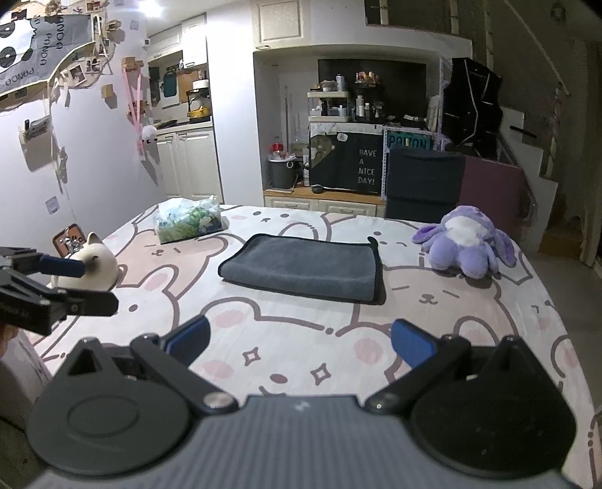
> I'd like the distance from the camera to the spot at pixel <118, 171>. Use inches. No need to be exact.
41
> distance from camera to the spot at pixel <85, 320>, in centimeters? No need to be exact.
43
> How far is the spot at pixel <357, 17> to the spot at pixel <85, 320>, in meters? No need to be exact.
2.25
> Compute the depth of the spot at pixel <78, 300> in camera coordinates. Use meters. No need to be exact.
0.15
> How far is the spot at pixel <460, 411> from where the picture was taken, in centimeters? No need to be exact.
5
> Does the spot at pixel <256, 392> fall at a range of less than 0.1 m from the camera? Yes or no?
No.
